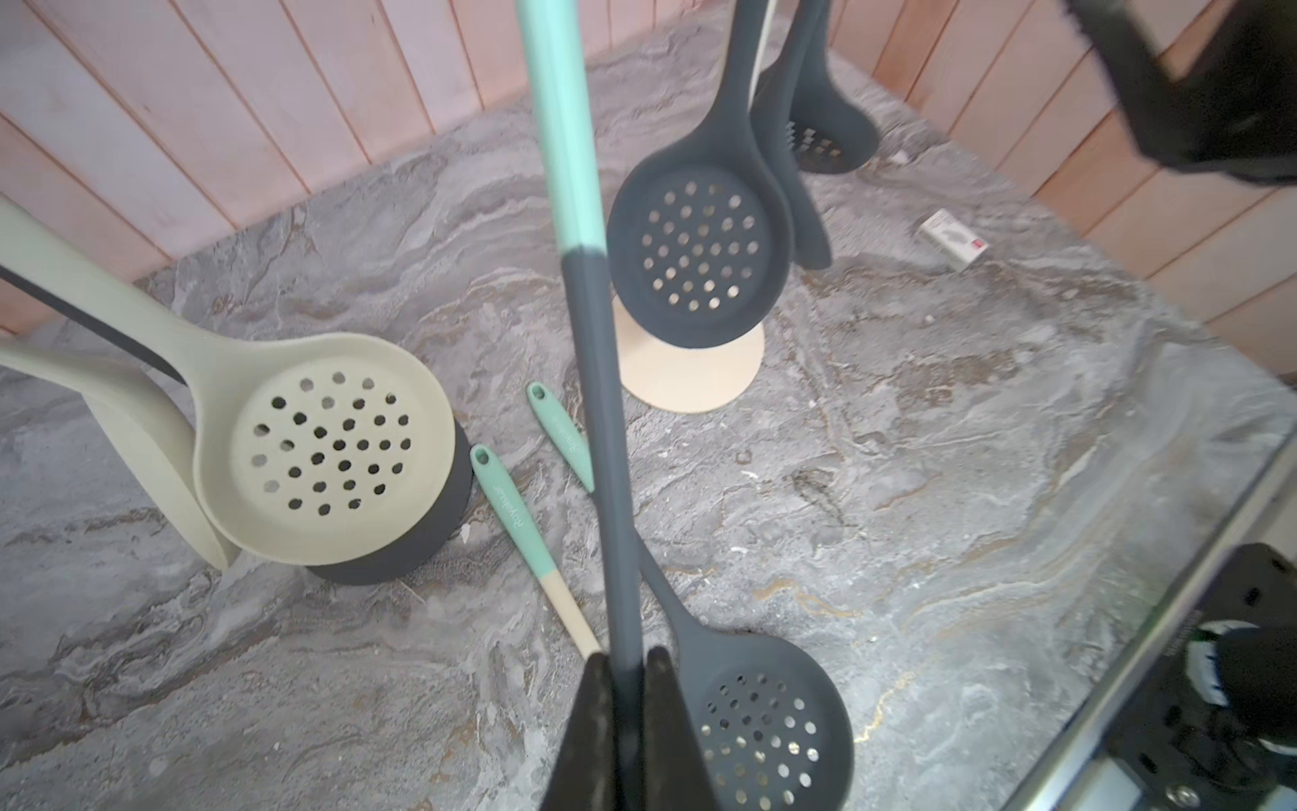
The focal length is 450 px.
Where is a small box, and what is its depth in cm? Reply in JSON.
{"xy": [953, 239], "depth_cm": 42.5}
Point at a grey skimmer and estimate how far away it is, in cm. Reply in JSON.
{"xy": [593, 365], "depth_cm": 6.6}
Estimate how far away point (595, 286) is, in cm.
6.3
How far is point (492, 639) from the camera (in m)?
0.305
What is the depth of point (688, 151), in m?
0.235
